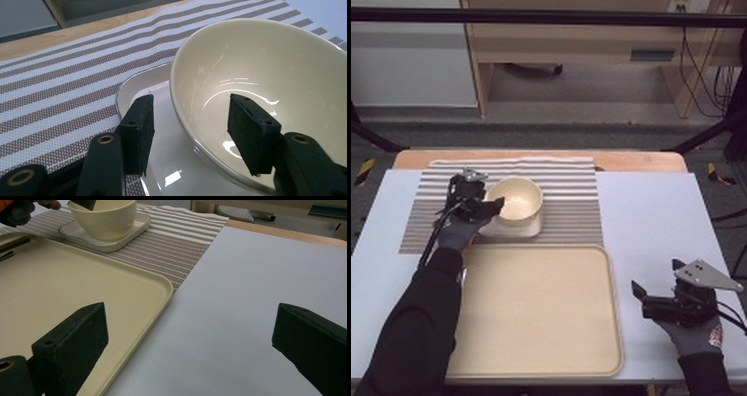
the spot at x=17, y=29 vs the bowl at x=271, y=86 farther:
the spot at x=17, y=29
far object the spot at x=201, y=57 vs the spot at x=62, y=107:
the spot at x=62, y=107
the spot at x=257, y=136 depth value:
3 inches
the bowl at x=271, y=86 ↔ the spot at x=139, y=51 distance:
6 inches
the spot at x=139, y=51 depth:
8 inches
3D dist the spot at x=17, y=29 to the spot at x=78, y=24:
13 inches
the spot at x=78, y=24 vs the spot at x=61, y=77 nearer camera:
the spot at x=61, y=77
